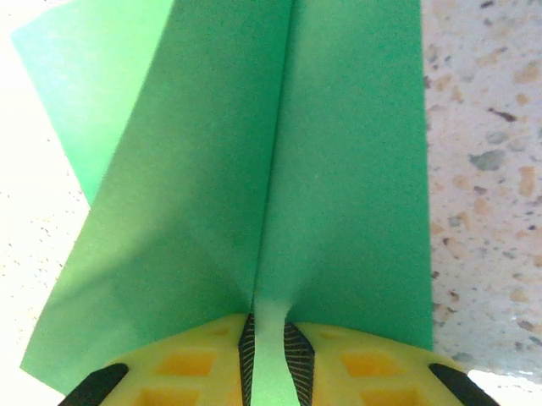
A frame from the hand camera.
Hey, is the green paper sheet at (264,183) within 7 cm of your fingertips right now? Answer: Yes.
